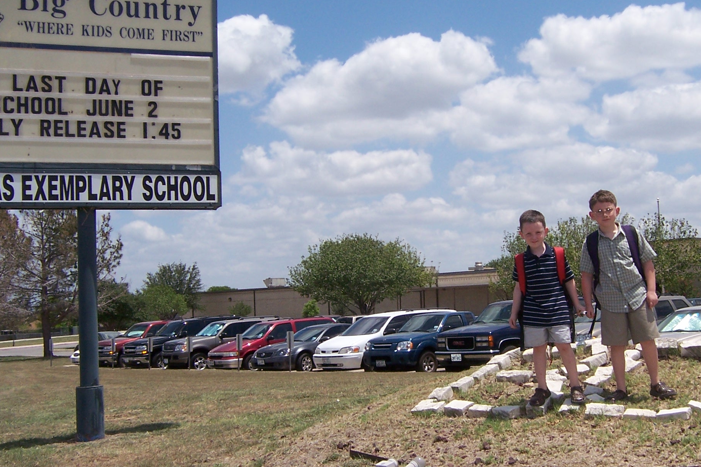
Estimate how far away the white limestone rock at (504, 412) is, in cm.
653.5
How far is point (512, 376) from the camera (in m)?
7.594
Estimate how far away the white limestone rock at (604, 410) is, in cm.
617.2
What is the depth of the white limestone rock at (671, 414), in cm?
590.6
